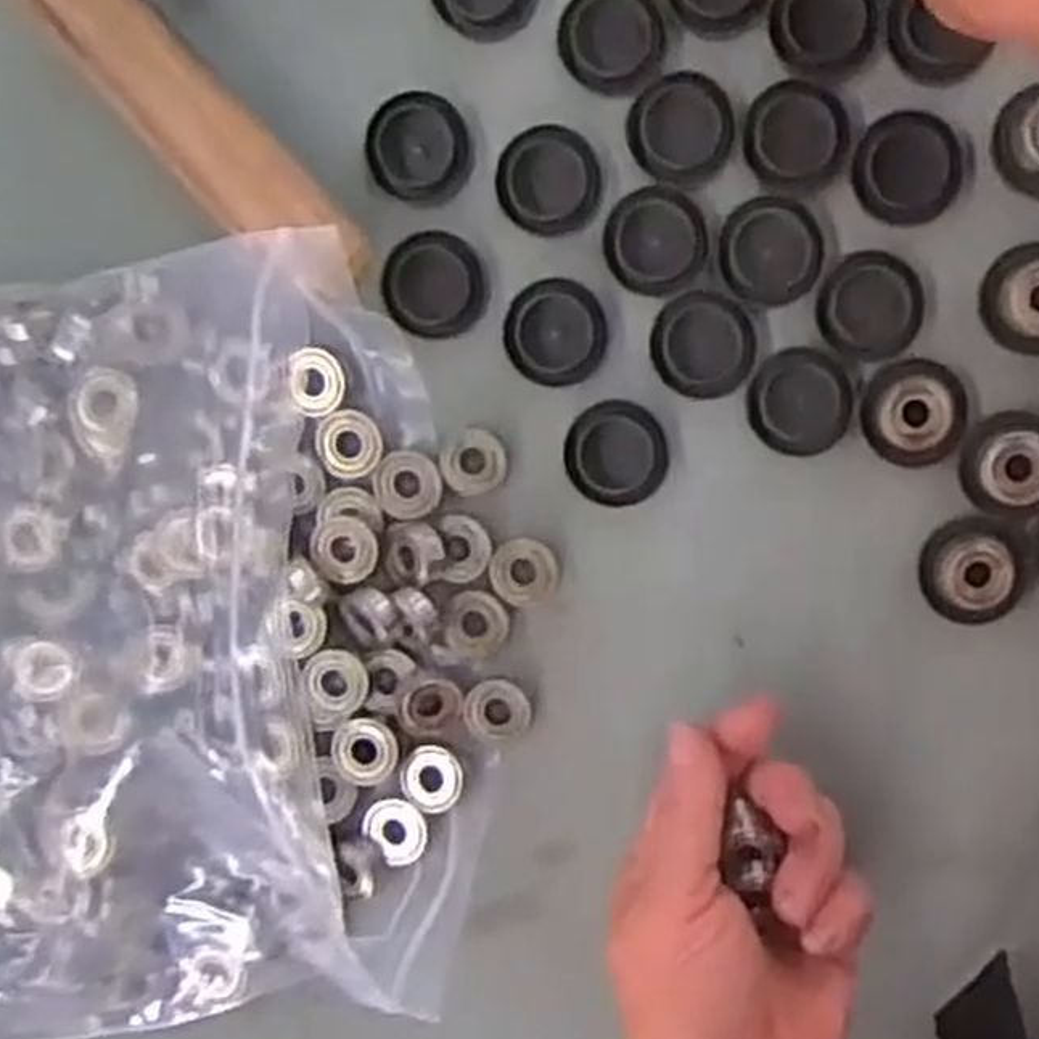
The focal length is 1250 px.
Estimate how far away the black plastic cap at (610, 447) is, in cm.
38.4
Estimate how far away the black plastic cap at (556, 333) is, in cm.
38.0
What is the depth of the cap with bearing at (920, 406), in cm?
37.1
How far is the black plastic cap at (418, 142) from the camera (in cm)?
37.9
